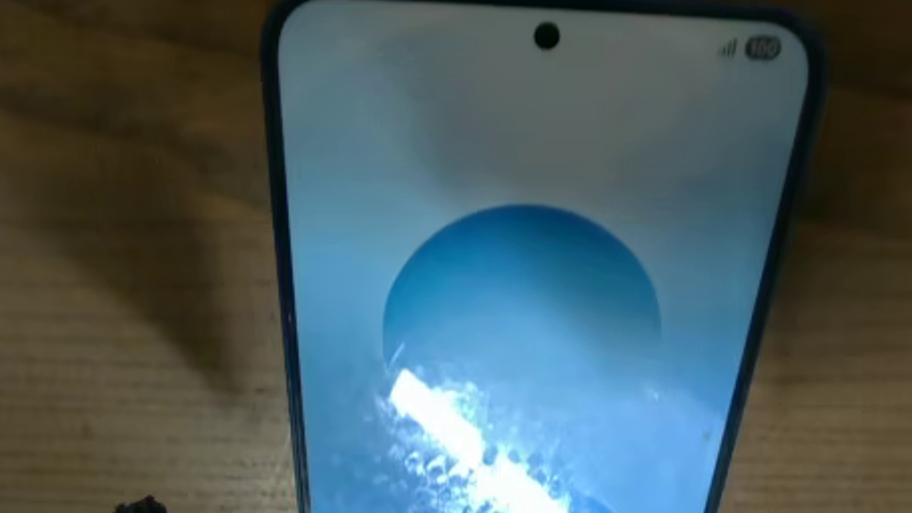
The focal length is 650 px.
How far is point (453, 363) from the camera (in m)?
0.105
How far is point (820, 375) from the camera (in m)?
0.116
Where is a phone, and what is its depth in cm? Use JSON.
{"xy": [538, 145], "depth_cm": 9.2}
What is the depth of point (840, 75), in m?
0.095
